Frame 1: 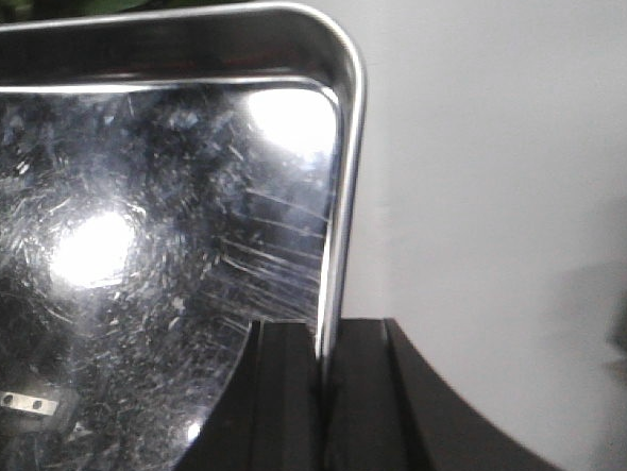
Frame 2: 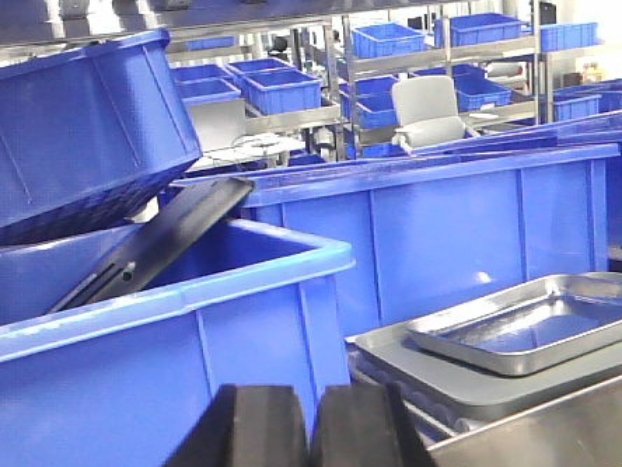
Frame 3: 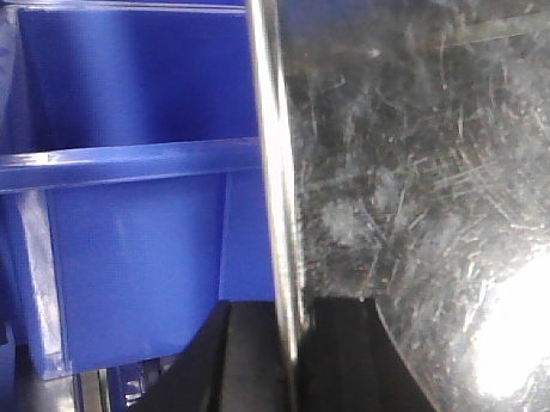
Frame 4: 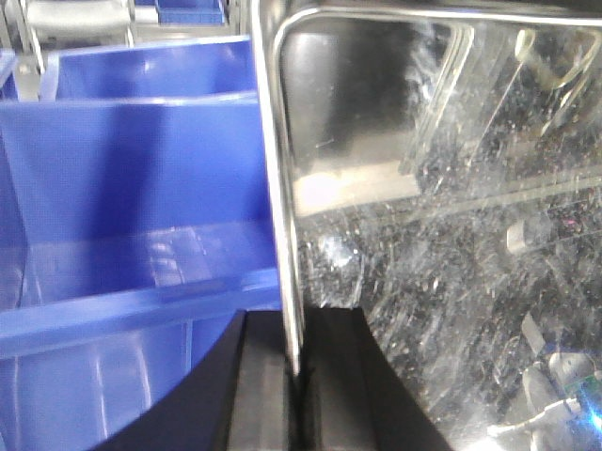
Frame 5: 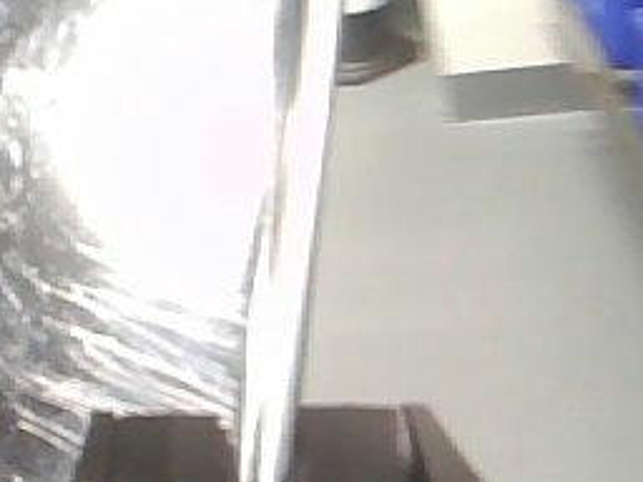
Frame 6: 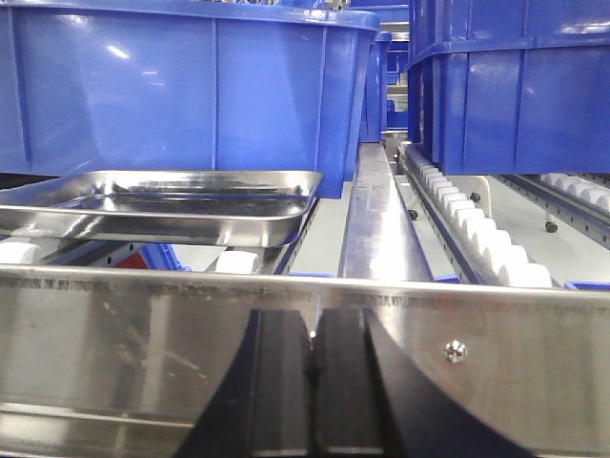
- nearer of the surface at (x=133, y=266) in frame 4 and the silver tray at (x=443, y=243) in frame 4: The silver tray at (x=443, y=243) in frame 4.
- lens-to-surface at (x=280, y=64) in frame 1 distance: 166 mm.
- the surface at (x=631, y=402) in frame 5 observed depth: 1700 mm.
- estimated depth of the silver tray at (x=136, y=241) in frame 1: 181 mm.
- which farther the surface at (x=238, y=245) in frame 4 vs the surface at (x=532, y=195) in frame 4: The surface at (x=238, y=245) in frame 4.
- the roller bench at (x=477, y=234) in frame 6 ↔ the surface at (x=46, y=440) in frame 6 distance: 310 mm.
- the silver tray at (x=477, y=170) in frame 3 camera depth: 160 mm.
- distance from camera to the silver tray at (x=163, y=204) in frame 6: 410 mm.
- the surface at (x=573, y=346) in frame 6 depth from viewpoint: 173 mm.
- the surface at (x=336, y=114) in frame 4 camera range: 170 mm.
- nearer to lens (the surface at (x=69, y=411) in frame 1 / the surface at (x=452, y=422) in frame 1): The surface at (x=452, y=422) in frame 1.
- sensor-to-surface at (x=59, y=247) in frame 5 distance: 176 mm.
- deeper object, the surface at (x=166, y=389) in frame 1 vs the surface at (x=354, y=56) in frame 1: The surface at (x=166, y=389) in frame 1.
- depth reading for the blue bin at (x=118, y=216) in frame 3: 346 mm.
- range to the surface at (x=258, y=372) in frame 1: 96 mm.
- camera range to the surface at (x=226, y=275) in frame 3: 402 mm.
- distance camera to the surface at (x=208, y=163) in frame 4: 568 mm.
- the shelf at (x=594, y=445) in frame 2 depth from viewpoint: 500 mm.
